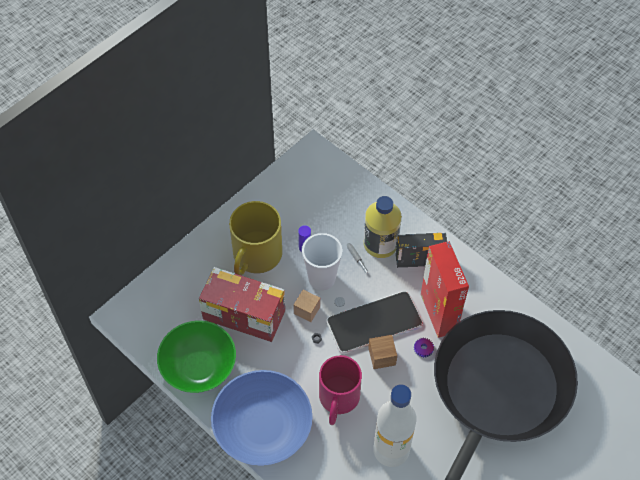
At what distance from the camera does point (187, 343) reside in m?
1.803

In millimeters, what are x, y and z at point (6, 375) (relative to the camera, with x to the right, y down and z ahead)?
(-774, 335, 2569)

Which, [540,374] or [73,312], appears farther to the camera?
[73,312]

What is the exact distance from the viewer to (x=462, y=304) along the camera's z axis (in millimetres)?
1735

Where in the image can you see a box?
[443,288]

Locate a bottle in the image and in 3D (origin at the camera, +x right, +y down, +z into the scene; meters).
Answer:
(382,228), at (0.110, -0.020, 1.826)

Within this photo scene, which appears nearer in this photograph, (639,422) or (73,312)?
(639,422)

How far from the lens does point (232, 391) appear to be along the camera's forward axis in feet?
5.714

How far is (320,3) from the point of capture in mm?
3227

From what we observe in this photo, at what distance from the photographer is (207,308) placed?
1.794 meters

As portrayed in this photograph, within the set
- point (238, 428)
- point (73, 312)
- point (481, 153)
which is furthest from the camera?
point (481, 153)

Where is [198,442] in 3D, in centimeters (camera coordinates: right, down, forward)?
(-29.0, 48.3, 248.0)

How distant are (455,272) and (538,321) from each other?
0.200 meters

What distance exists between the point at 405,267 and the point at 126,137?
1.807 feet

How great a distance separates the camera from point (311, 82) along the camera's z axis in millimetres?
3061

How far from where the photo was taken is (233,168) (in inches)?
86.22

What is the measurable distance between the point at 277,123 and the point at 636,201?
1023mm

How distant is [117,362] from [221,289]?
65.0 centimetres

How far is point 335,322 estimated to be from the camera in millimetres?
1829
